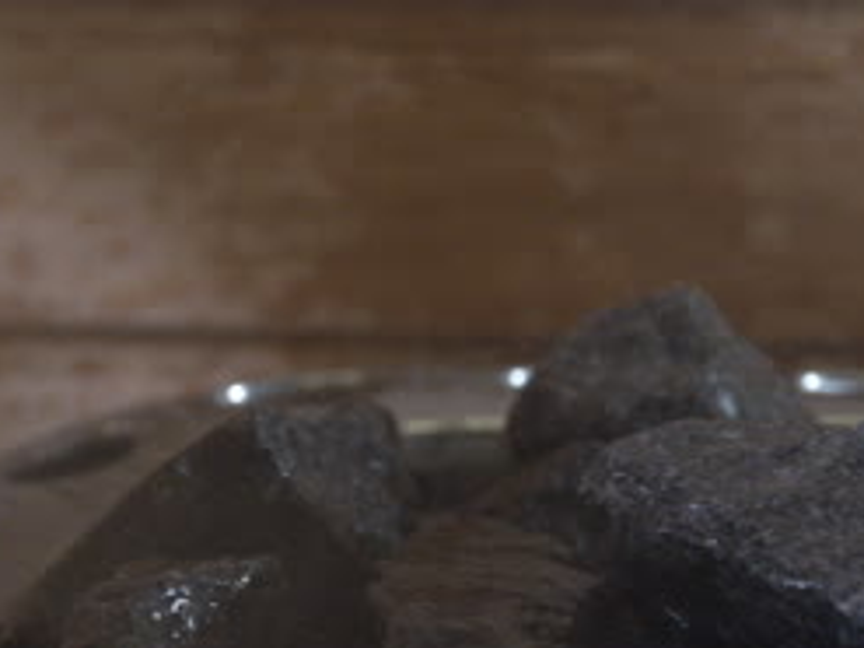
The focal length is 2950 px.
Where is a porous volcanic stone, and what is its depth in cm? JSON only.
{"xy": [648, 376], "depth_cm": 86.1}
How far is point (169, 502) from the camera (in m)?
0.796
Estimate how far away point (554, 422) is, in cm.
87.4
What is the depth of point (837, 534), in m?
0.682
